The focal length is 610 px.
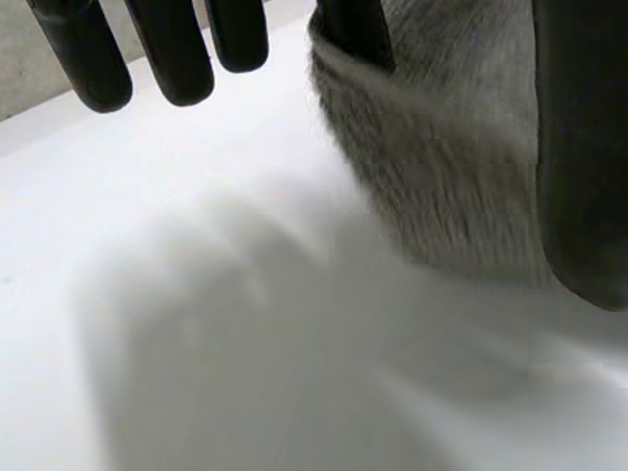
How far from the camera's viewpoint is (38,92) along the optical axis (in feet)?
1.912

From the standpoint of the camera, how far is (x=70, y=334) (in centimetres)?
29.9

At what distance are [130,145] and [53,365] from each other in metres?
0.200

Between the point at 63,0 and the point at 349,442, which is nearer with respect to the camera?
the point at 63,0

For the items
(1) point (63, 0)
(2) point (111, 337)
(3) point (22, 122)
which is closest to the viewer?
(1) point (63, 0)

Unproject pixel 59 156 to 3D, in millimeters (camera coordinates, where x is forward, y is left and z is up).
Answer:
(456, 189, 59)

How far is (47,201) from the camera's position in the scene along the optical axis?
404mm

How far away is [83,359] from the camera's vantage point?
0.935 ft

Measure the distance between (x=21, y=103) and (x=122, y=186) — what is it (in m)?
0.256

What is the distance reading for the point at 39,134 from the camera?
0.503m

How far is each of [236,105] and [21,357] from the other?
238 mm

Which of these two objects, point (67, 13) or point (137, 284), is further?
point (137, 284)

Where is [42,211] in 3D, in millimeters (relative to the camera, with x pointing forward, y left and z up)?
(396, 174, 16)

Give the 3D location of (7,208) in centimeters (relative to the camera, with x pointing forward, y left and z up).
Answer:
(41.1, 20.4, 1.9)

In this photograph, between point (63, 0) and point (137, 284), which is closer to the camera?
point (63, 0)

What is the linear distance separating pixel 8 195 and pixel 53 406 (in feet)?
0.685

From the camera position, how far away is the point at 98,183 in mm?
407

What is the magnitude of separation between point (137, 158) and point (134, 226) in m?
0.083

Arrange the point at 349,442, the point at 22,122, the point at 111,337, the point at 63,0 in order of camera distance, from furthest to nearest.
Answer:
1. the point at 22,122
2. the point at 111,337
3. the point at 349,442
4. the point at 63,0

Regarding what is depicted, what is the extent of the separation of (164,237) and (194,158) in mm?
81

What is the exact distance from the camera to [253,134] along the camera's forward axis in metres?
0.414

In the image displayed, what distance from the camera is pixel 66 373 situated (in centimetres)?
28.0

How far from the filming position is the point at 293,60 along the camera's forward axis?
0.499 meters
